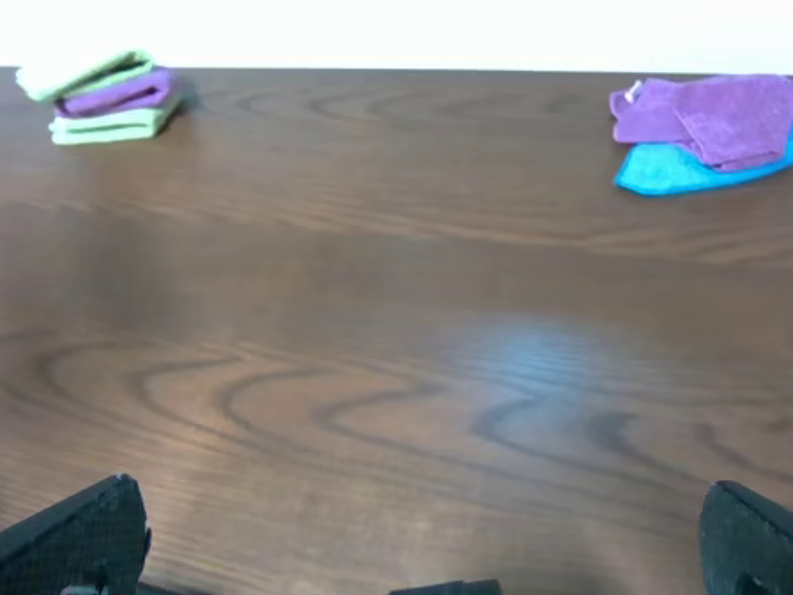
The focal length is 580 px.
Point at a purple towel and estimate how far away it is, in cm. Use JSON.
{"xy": [143, 90], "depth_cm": 77.9}
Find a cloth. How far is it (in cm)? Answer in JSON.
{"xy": [725, 115], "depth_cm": 62.5}
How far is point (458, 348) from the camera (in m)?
0.523
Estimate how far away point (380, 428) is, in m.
0.482
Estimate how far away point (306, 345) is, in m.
0.546
